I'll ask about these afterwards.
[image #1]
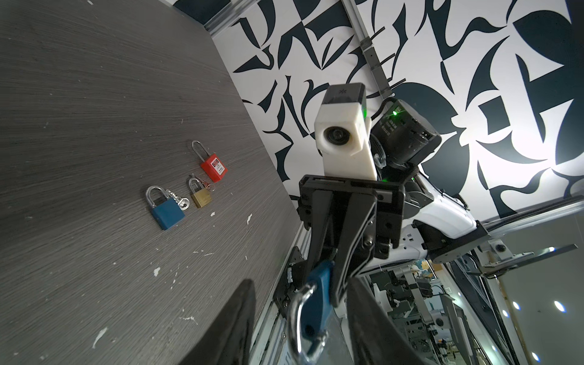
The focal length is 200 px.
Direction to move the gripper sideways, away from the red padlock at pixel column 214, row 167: right.
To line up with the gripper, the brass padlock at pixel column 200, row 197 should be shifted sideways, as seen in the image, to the right.
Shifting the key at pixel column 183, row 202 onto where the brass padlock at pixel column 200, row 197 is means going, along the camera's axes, 0.01 m right, 0.00 m up and 0.03 m forward.
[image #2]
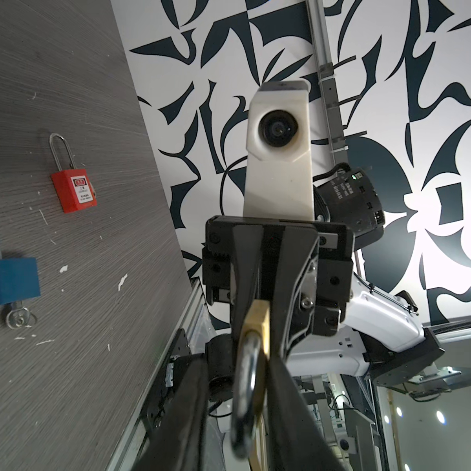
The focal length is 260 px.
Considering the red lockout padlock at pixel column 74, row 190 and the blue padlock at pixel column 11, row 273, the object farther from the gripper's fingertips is the red lockout padlock.
